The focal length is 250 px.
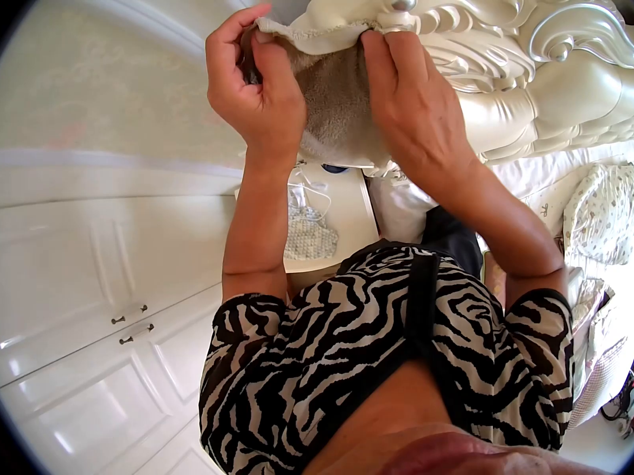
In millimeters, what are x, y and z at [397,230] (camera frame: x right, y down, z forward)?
(298, -24, 878)

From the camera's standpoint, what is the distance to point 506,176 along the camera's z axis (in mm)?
701

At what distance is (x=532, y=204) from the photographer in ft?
2.25

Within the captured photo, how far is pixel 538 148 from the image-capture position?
42.0cm

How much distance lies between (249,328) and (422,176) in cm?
22.8

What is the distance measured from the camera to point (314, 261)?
909mm

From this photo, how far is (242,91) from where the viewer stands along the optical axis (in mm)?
136

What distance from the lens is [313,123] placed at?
0.880 feet

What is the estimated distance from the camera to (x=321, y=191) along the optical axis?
0.89m

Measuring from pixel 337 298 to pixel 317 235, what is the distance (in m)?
0.64

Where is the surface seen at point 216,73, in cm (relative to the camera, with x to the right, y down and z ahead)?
(-6.7, -10.4, 12.1)

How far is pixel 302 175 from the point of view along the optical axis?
90.7 cm

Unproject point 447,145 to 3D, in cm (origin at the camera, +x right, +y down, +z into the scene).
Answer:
(9.7, -6.9, 15.4)

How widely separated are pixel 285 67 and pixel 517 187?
3.209ft

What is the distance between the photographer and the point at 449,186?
17.8 centimetres

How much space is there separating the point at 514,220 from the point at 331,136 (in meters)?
0.25
